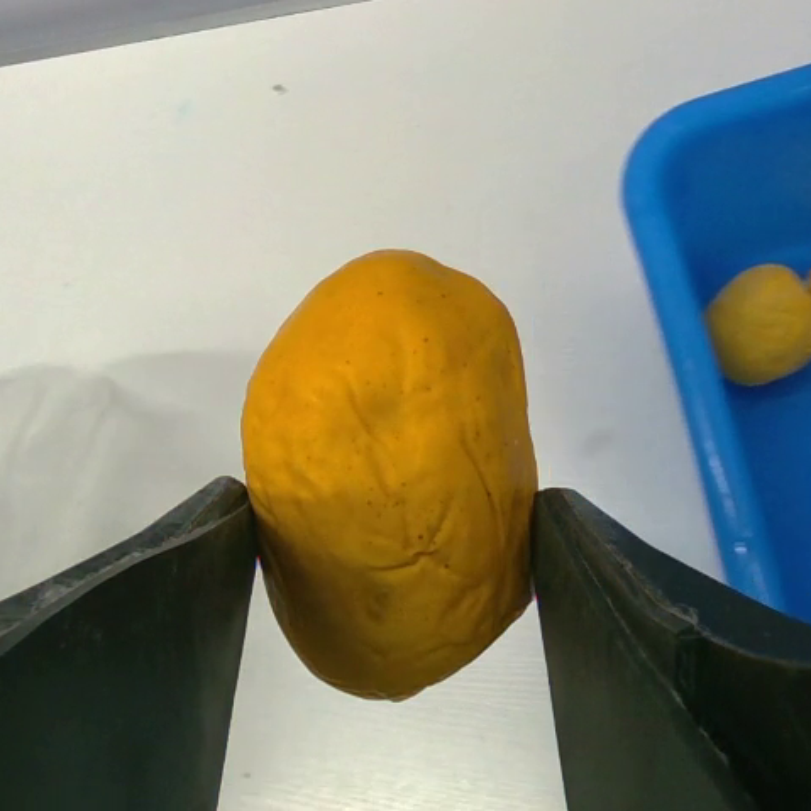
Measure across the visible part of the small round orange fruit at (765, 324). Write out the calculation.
Real span ≈ 5.6 cm
Edges: (740, 273), (790, 373)
Apparent span = √((790 − 740)² + (373 − 273)²) = 112 px
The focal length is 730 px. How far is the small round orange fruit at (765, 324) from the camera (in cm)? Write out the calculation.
Depth = focal length × real span / apparent span = 730 × 5.6 / 112 = 36.5 cm
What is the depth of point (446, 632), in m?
0.13
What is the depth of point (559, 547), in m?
0.12
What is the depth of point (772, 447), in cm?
39.1
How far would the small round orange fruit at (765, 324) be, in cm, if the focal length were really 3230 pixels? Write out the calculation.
Depth = focal length × real span / apparent span = 3230 × 5.6 / 112 = 161.5 cm
